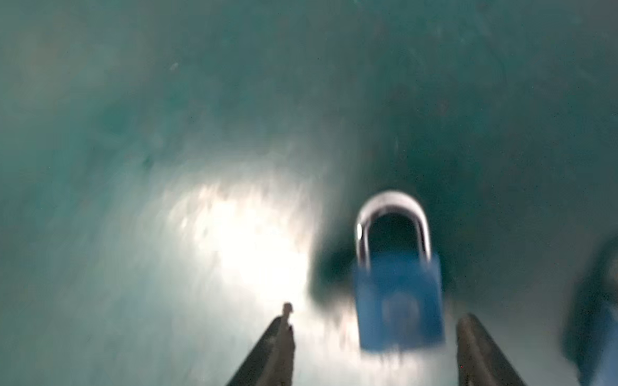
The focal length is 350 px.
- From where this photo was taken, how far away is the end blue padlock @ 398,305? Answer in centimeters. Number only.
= 10.0
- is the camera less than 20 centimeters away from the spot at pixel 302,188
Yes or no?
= yes
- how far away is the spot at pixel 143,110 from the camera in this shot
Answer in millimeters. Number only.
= 114
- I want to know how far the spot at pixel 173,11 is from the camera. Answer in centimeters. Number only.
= 10.4
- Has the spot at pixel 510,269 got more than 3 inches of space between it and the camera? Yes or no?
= yes
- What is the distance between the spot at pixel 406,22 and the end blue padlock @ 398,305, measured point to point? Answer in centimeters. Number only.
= 7.3
